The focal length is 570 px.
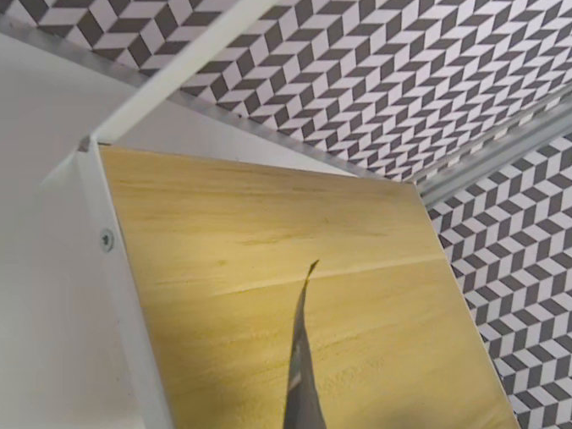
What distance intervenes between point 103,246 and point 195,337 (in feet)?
0.153

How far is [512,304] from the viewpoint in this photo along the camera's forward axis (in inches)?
34.47

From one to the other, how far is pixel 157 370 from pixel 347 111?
0.534 metres

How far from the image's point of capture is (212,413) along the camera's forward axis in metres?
0.207

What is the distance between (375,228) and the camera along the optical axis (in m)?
0.381

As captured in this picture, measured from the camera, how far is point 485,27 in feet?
2.030

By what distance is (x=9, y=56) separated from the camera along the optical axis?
0.417 metres

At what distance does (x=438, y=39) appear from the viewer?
0.614 m

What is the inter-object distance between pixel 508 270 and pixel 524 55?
319 millimetres

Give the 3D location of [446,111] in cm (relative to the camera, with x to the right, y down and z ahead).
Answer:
(20.7, -12.9, 75.5)

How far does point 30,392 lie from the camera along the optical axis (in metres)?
0.332

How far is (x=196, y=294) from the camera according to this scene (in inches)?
8.77

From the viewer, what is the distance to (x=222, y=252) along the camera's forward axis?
24.5 cm

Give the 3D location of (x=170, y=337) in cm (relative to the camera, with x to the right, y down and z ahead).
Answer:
(-4.2, 4.1, 20.4)

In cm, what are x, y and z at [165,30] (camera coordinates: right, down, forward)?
(-10.5, -15.0, 47.8)
